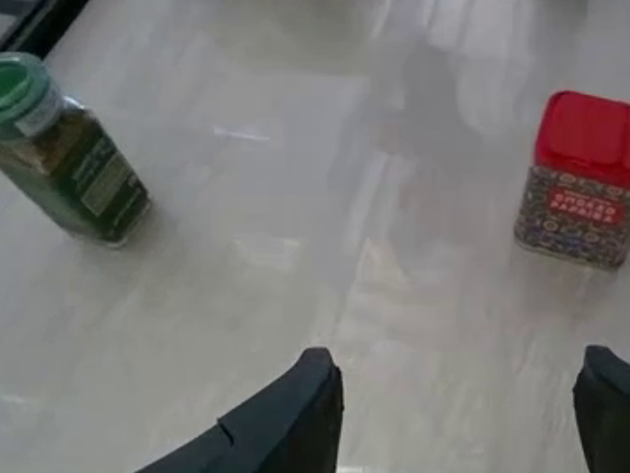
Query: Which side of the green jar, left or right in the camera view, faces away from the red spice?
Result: left
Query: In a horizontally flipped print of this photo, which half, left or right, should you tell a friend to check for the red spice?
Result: left
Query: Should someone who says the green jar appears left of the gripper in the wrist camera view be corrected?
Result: no
